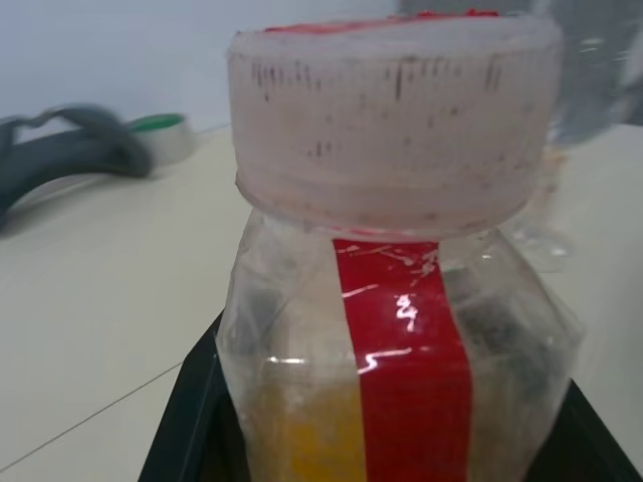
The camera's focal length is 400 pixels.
1. Distance of the spot at pixel <20, 191> from the lens in cm? Tell me briefly.
35.9 cm or so.
2. Find the distance between the spot at pixel <145, 383> and the camera. Answer in cm. Tell me briefly.
Approximately 21.4 cm.
3. Which one is less deep in the scene, the spot at pixel <249, 442> or the spot at pixel <12, 206>? Answer in a sentence.
The spot at pixel <249, 442> is nearer the lens.
4. How far from the spot at pixel <147, 167> is the spot at pixel <126, 410> in cm? Tell me briefly.
Roughly 31.8 cm in a straight line.
5. Judging from the image, how far is the spot at pixel <12, 206> from the spot at pixel <145, 383> in cm? Tell me briefly.
Looks like 26.6 cm.
